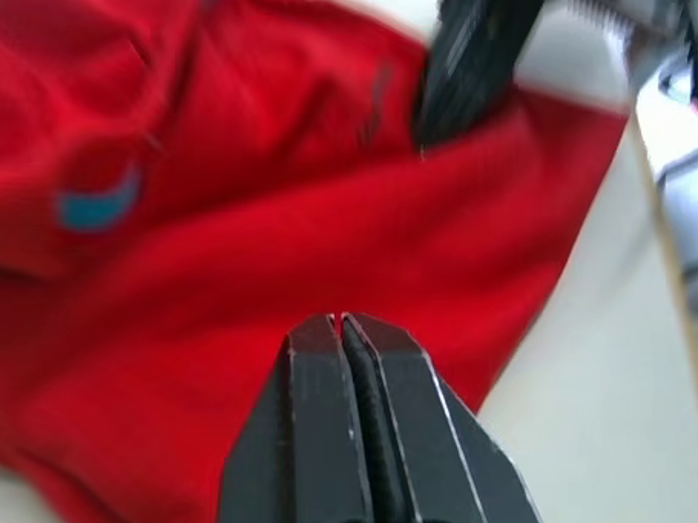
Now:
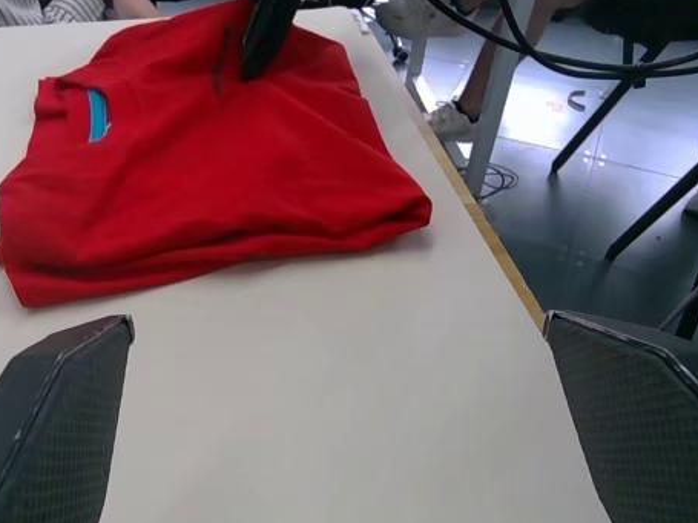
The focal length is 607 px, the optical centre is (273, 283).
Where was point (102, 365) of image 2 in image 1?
on the gripper
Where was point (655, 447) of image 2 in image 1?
on the gripper
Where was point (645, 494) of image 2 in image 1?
on the gripper
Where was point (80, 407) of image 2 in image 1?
on the gripper
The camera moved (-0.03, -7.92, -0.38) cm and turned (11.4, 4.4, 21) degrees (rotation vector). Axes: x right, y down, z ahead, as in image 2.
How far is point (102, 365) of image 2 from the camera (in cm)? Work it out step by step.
Match in image 1: it moves with the camera, so can't triangulate
Depth by eye ≈ 8.4 cm
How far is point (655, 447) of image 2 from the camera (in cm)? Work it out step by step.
Match in image 1: it moves with the camera, so can't triangulate
Depth by eye ≈ 7.3 cm
